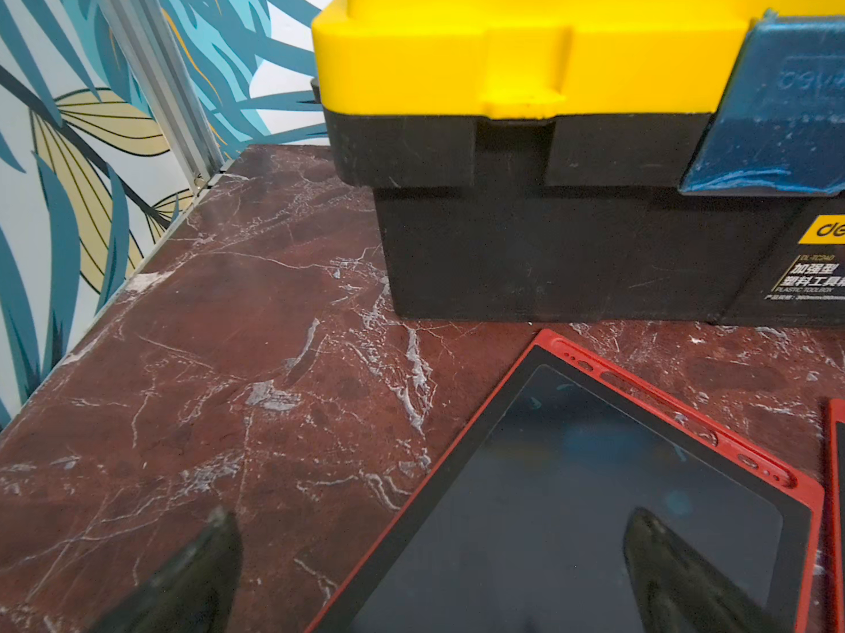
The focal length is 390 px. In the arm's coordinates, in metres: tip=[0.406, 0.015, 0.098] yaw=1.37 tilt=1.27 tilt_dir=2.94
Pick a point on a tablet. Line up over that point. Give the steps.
Tablet: pixel (495, 567)
Going straight down, the gripper lands at: (430, 600)
Offset right in the picture ≈ 0.026 m
Offset up in the picture ≈ 0.010 m
Picture right, in the arm's axes = (cos(yaw), sin(yaw)) = (cos(1.37), sin(1.37)) = (0.199, 0.980)
Picture up, in the arm's axes = (-sin(yaw), cos(yaw)) = (-0.980, 0.199)
Move = offset right × picture right + offset up × picture up = 0.026 × (0.199, 0.980) + 0.010 × (-0.980, 0.199) = (-0.005, 0.027) m
New position = tip + move = (0.406, 0.015) + (-0.005, 0.027) = (0.401, 0.042) m
Length of the move = √((-0.005)² + 0.027²) = 0.027 m
Already lined up (within 0.02 m)? 0.027 ≥ 0.02, so no
